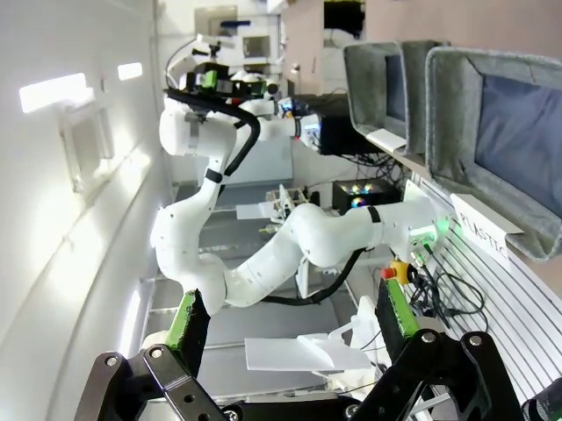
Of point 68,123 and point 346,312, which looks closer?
point 68,123

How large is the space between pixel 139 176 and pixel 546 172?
4048 mm

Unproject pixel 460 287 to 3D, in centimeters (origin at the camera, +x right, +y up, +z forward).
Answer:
(46.3, -18.2, 72.3)

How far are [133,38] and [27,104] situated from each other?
107.09 inches

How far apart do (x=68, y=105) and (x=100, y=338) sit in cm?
189.5

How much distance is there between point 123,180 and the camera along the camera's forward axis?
3.193 metres

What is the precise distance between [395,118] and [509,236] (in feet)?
1.555

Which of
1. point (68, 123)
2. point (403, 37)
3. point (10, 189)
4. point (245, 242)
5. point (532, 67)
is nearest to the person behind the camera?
point (532, 67)

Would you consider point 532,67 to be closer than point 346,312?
Yes

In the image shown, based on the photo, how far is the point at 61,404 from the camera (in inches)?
55.05

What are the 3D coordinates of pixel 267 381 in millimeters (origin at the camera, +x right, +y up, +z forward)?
(-136, -1602, 2832)

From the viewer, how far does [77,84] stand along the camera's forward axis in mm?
2210

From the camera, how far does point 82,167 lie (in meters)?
2.311

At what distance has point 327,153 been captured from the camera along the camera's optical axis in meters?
1.794

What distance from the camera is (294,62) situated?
2.022m

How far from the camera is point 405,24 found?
0.597 metres

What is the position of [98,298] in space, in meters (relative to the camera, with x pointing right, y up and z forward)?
(-1.498, -0.673, 2.269)

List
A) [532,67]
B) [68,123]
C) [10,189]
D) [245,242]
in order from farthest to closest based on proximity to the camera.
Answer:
[245,242], [68,123], [10,189], [532,67]

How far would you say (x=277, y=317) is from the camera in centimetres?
351.1

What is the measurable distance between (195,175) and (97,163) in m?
2.949

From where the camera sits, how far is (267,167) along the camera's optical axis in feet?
17.726

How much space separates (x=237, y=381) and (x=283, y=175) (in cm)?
358.9

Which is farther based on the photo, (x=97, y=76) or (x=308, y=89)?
(x=97, y=76)
